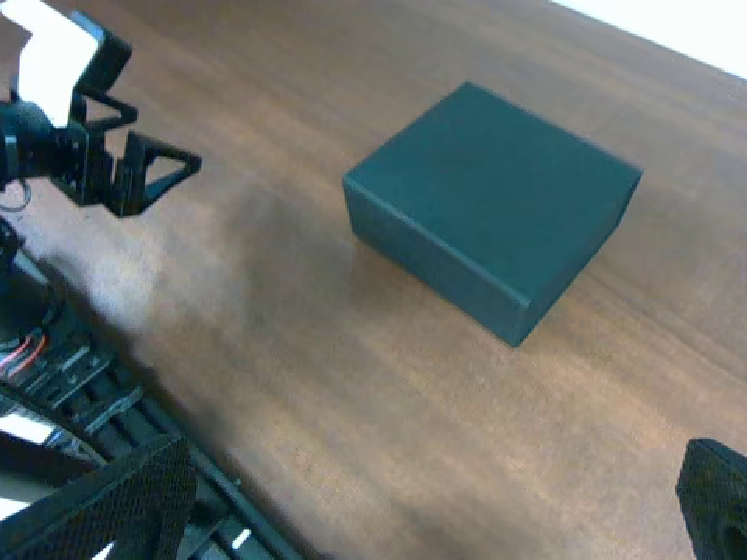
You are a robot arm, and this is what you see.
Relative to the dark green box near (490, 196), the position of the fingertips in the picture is lower.
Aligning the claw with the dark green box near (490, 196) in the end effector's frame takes 45 mm right and 46 mm down.
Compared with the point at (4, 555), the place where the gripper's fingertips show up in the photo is higher.
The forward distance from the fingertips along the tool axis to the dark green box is 355 mm.
